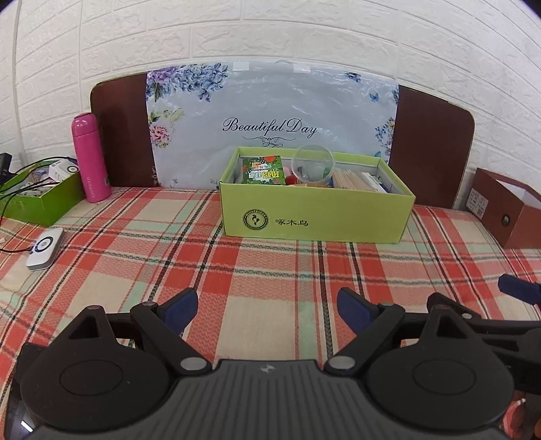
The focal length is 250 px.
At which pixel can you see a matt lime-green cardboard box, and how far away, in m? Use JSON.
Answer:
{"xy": [314, 216], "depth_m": 0.343}

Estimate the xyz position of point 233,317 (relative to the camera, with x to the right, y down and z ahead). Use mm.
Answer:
(-36, 96, 260)

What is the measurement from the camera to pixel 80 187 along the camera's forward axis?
0.46 meters

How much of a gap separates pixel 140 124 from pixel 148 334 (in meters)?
0.50

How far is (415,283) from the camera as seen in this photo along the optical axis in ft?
0.99

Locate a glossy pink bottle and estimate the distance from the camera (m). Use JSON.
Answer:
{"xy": [90, 159], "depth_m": 0.420}

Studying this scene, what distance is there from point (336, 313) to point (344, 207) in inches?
5.64

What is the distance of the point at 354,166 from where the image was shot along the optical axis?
17.75 inches

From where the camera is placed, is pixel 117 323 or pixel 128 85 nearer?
pixel 117 323

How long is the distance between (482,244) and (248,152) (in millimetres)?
505

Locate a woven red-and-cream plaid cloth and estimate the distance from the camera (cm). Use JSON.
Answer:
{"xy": [271, 267], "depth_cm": 32.3}

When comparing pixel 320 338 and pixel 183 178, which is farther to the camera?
pixel 183 178

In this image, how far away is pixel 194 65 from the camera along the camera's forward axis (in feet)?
1.25

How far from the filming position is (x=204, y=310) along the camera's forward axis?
0.871 ft

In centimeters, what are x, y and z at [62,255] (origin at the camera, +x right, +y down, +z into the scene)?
(-33.4, 4.3, 30.9)

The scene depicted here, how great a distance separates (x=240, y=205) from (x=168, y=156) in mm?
248

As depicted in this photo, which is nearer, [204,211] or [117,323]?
[117,323]

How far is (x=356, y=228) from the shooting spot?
1.153 feet

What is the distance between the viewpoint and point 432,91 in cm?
37.7

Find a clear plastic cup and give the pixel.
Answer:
(312, 164)

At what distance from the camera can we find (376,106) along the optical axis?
39.4cm
